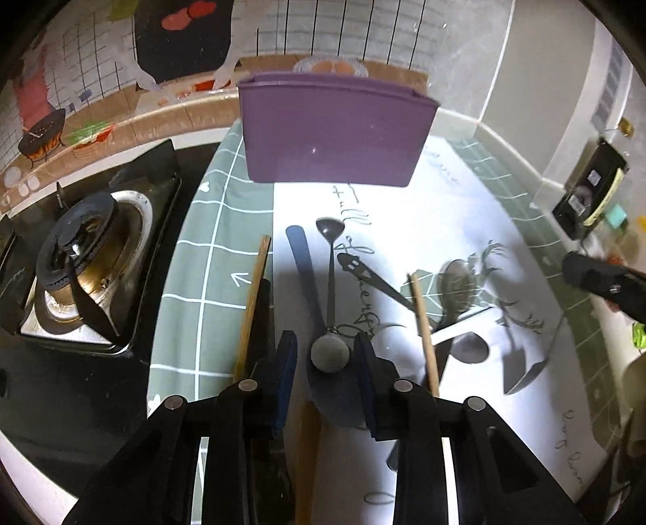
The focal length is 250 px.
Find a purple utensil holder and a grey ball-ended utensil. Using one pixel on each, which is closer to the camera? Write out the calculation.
Purple utensil holder: pixel (335, 133), depth ~ 20.1 cm
Grey ball-ended utensil: pixel (330, 354), depth ~ 14.2 cm
Compare the depths: 14.2 < 20.1
Closer: grey ball-ended utensil
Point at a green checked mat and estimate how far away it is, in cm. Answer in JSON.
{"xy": [202, 259], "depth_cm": 16.6}
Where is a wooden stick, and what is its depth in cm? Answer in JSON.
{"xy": [252, 303], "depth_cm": 16.4}
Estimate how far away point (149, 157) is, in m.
0.185
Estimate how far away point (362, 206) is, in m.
0.234
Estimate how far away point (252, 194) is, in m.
0.227
